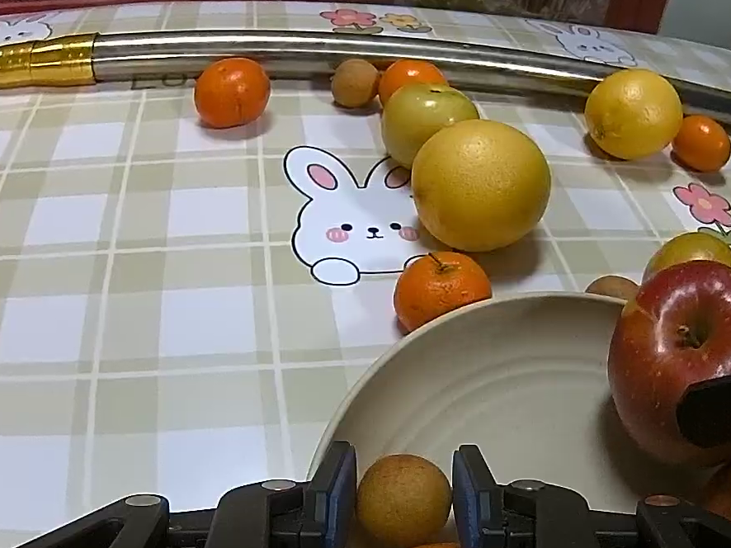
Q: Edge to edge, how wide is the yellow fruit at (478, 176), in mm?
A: Somewhere near 57 mm.
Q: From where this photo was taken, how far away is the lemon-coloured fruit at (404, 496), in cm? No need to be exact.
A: Estimated at 14 cm.
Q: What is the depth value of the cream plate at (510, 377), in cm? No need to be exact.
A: 21 cm or so.
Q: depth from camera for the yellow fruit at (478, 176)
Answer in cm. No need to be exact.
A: 23 cm or so.
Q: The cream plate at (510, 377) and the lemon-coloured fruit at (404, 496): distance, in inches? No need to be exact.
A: Estimated: 3 in.
